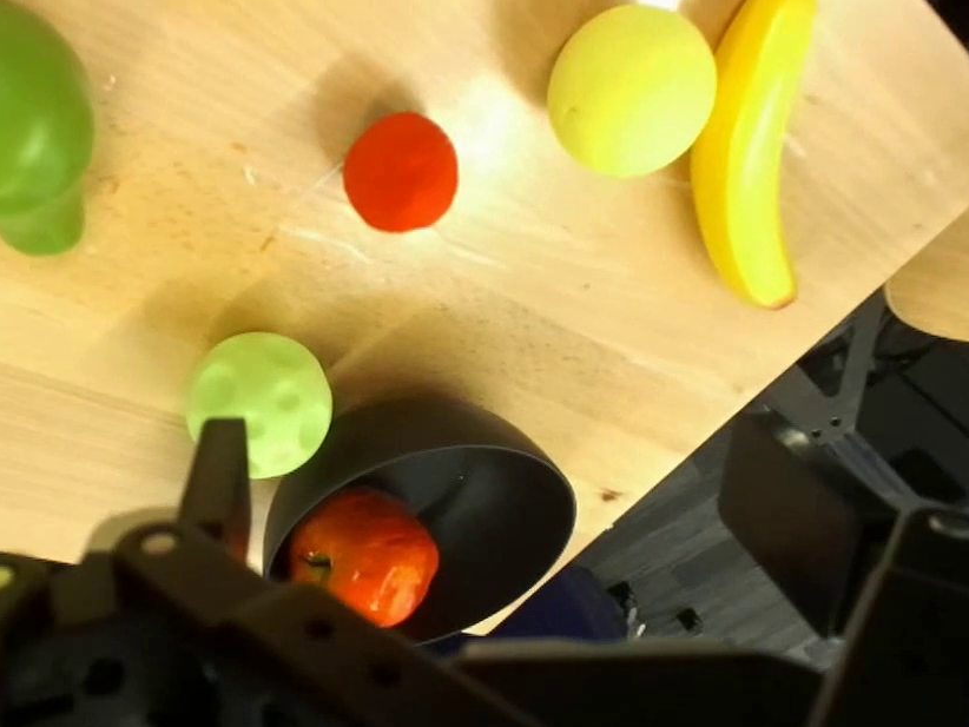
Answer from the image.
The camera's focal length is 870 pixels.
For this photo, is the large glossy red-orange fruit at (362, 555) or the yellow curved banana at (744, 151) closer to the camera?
the yellow curved banana
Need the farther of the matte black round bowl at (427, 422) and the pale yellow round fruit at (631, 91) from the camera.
the matte black round bowl
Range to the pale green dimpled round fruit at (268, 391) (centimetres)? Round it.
about 36 centimetres
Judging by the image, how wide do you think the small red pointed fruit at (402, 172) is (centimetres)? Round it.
about 4 centimetres
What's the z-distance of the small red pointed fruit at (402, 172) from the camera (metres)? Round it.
about 0.32 metres
